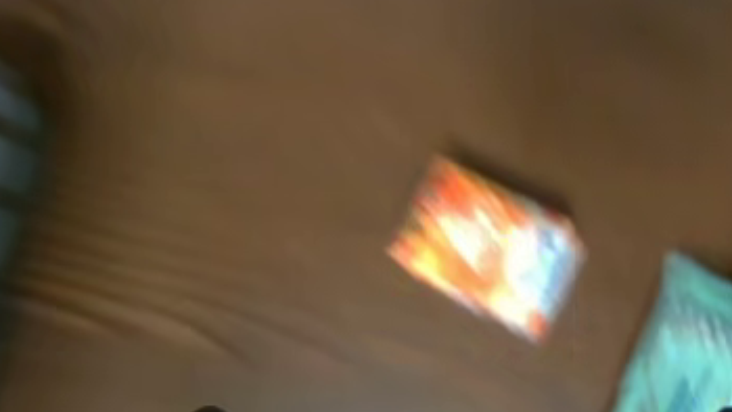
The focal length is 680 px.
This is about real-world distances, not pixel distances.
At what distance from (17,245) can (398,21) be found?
0.752 feet

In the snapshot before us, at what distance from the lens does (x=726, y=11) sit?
337 mm

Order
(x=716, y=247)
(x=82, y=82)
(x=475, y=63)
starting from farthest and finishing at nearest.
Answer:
1. (x=82, y=82)
2. (x=475, y=63)
3. (x=716, y=247)

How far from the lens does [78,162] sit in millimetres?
386

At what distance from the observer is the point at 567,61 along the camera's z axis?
34.8 cm

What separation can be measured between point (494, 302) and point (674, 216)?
106 millimetres

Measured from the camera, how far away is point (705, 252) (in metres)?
0.321

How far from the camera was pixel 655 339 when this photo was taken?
0.995ft

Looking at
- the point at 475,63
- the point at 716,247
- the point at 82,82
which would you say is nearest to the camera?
the point at 716,247

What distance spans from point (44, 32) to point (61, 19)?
1.1 centimetres

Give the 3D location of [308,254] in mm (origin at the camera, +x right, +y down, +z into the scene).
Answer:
(-28, 25, 357)

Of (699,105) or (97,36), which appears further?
(97,36)

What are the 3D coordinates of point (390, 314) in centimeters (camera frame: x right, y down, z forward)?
(1.3, 5.5, 34.5)

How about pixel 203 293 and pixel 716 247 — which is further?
pixel 203 293

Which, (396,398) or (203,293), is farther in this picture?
(203,293)

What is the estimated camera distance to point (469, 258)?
0.312 meters

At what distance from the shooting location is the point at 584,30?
0.349 metres

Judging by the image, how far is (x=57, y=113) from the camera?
392 mm

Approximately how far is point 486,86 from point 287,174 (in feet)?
0.374

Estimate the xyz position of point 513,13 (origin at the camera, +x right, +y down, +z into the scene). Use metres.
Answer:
(0.080, -0.103, 0.357)

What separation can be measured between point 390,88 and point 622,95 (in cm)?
12.2

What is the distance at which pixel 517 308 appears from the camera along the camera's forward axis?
309 mm
